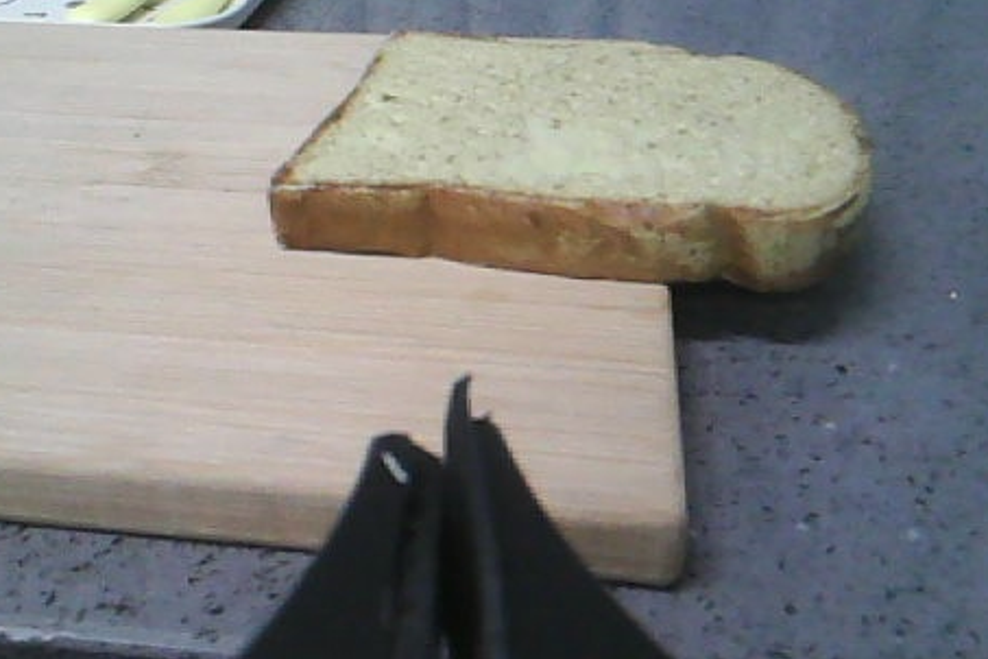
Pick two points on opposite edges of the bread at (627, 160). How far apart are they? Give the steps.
Real size ≈ 13.9 cm
Endpoints: (307, 137), (868, 178)
Size in the image = sqrt((868 - 307)^2 + (178 - 137)^2) = 562 px
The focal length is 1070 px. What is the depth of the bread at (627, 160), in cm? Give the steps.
Depth = focal length * real size / size in the image = 1070 * 13.9 / 562 = 26.5 cm
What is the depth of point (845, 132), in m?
0.28
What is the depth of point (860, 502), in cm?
21.1
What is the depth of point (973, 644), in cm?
18.1
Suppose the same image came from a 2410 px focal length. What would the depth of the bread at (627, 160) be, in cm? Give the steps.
Depth = focal length * real size / size in the image = 2410 * 13.9 / 562 = 59.6 cm
